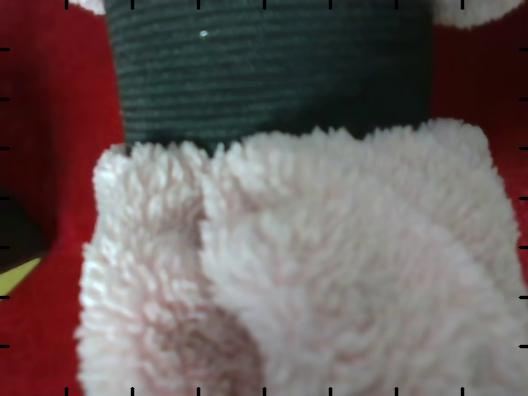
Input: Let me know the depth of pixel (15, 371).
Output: Measured from the camera, pixel (15, 371) is 8.6 in away.
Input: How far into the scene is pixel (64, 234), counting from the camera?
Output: The depth of pixel (64, 234) is 8.2 in.
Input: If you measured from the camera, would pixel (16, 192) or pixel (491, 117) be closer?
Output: From the camera's viewpoint, the closer of pixel (16, 192) and pixel (491, 117) is pixel (491, 117).
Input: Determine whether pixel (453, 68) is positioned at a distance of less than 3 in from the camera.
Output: no
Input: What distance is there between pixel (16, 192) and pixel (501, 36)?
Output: Pixel (16, 192) and pixel (501, 36) sit about 7.7 in from each other.
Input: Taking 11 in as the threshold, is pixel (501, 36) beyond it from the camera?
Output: no
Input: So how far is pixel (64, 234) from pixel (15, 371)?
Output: The Euclidean distance from pixel (64, 234) to pixel (15, 371) measures 2.6 in.
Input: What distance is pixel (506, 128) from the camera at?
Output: From the lens, pixel (506, 128) is about 6.6 in away.
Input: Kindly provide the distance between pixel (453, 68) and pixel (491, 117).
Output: A straight line from pixel (453, 68) to pixel (491, 117) would be 0.8 in long.
